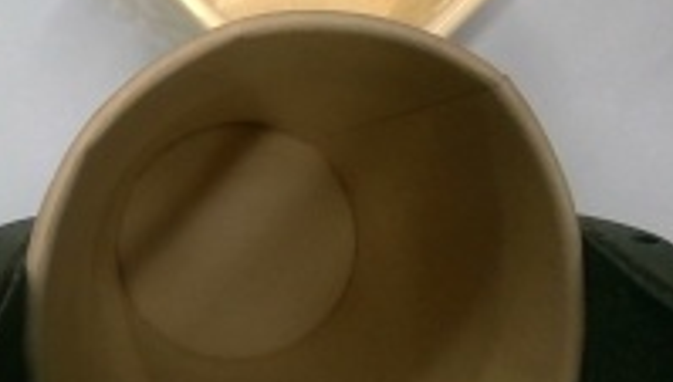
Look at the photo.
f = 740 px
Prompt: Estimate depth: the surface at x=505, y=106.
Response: Approx. 3.3 inches

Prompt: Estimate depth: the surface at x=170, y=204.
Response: Approx. 6.2 inches

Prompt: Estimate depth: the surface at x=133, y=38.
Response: Approx. 15.1 inches

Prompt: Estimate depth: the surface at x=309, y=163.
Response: Approx. 6.3 inches

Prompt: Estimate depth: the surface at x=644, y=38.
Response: Approx. 17.4 inches

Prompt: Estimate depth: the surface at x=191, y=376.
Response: Approx. 5.3 inches

